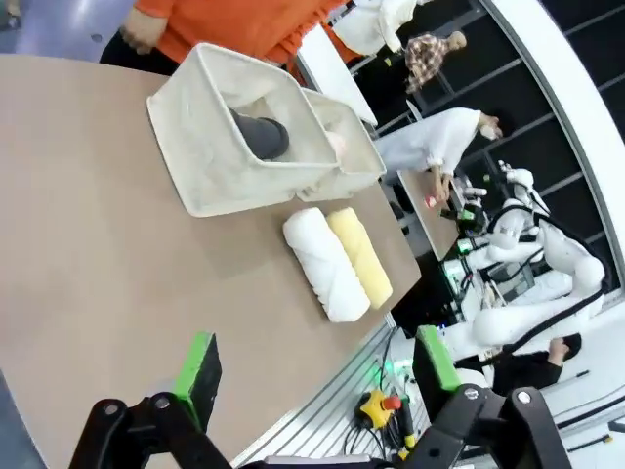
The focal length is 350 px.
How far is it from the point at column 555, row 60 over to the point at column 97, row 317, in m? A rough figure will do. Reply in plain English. distance from the point at column 555, row 60 to the point at column 97, row 317 is roughly 4.7 metres
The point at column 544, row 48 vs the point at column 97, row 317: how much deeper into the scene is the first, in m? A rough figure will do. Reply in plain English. The depth gap between the point at column 97, row 317 and the farther point at column 544, row 48 is 2.8 metres.
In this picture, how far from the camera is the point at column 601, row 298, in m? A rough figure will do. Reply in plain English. The distance from the camera to the point at column 601, row 298 is 0.7 metres.
